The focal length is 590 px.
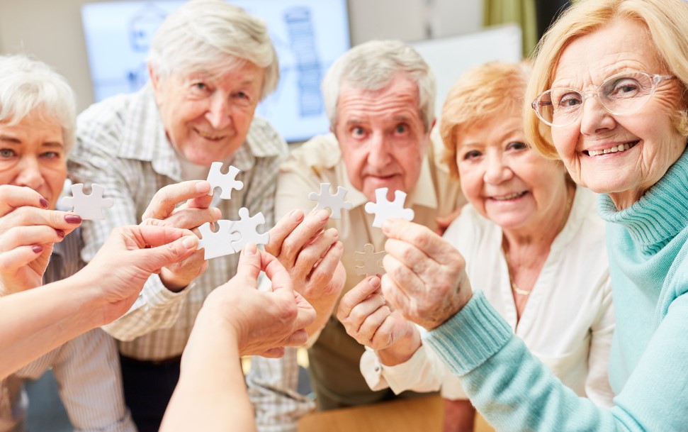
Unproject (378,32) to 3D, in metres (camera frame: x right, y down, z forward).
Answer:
(0.29, -1.59, 5.14)

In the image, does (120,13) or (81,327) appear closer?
(81,327)

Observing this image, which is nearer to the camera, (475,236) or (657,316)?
(657,316)

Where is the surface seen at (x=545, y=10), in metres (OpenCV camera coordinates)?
(1.61, -1.64, 4.74)

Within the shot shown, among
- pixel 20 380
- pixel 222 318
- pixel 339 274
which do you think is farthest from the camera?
pixel 20 380

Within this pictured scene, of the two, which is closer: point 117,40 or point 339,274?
point 339,274

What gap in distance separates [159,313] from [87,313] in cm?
53

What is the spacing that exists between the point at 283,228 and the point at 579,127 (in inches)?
29.2

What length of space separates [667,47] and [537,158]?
2.02 feet

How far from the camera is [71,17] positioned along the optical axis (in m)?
4.55

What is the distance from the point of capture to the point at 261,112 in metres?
5.03

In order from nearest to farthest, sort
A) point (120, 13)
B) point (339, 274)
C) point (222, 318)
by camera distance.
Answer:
point (222, 318)
point (339, 274)
point (120, 13)

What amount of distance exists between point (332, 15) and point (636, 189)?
3984 millimetres

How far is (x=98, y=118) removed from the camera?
212cm

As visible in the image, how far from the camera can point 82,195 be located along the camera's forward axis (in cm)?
143

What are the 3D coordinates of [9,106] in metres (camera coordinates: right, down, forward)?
(-0.93, -0.30, 1.65)

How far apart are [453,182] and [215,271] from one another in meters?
0.96

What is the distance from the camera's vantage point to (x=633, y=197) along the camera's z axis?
1.37m

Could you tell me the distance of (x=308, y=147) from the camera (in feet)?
7.85

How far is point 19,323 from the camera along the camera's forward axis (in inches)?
46.1

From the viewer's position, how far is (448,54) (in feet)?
16.1

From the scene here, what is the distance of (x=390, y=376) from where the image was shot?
1738 mm

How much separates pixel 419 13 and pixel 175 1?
2.03 m
